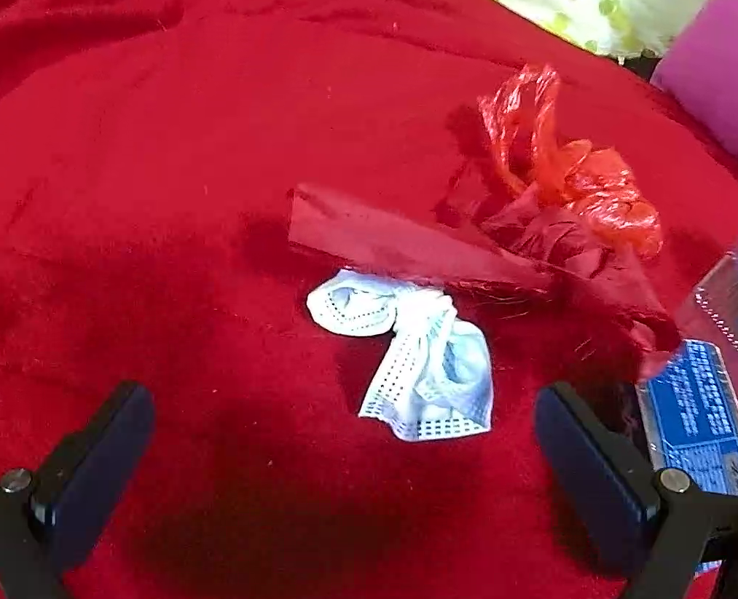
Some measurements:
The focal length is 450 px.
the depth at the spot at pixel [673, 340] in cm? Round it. 13 cm.
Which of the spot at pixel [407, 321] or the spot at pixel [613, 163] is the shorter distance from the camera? The spot at pixel [407, 321].
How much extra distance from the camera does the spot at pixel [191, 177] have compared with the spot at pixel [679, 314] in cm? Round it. 3 cm.
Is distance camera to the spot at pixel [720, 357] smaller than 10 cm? No.
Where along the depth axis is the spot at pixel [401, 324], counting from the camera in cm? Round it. 15 cm.
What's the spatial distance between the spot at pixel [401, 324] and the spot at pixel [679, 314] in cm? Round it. 13 cm.
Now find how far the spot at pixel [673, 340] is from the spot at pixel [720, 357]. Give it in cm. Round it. 4 cm.
